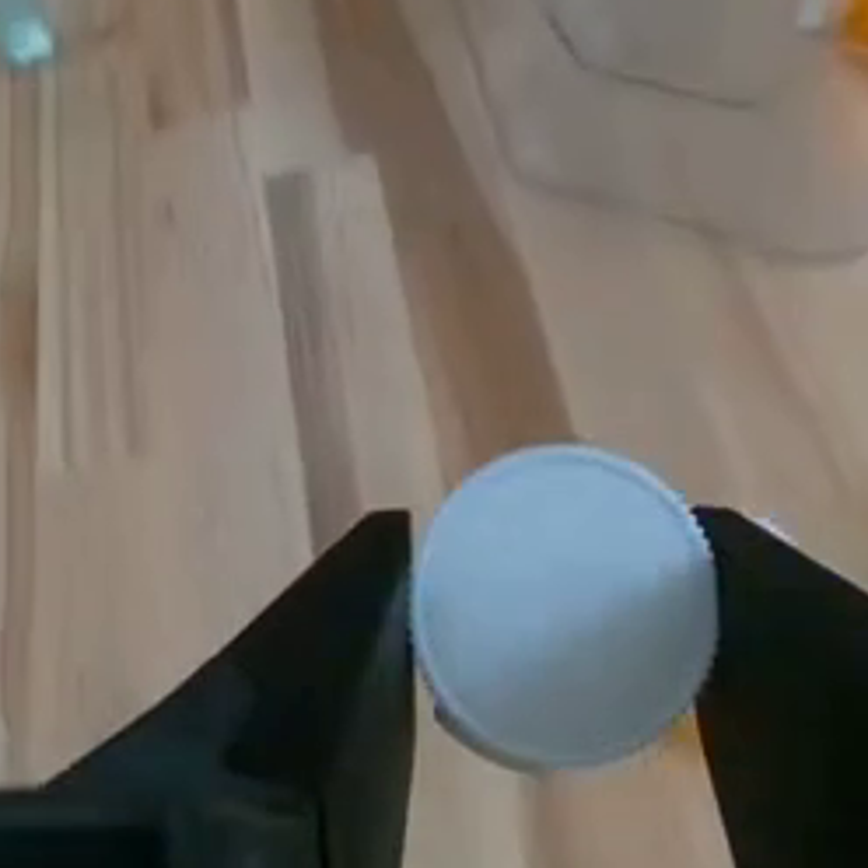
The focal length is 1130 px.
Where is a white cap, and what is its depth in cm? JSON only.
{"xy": [561, 579], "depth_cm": 9.5}
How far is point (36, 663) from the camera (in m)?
0.336
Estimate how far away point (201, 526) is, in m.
0.356
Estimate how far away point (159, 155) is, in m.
0.446
